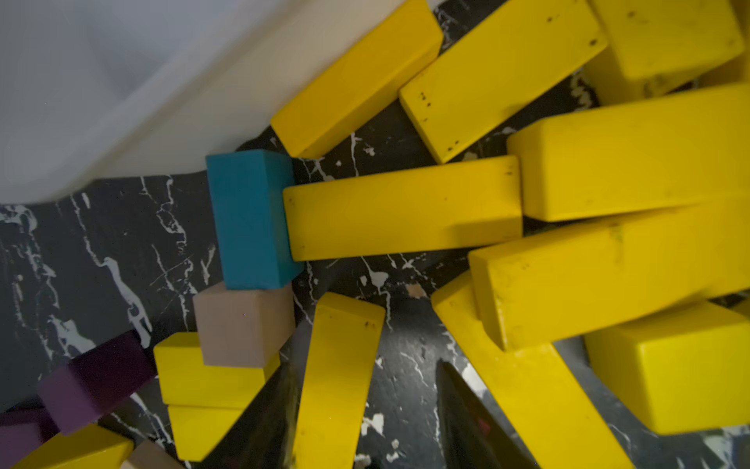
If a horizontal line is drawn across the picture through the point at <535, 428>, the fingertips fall above it.
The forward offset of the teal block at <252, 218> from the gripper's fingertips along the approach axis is 3 cm.
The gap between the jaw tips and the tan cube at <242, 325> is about 5 cm.
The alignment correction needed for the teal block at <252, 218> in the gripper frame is 4 cm left and 5 cm up.
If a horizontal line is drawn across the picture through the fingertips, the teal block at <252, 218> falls above it.
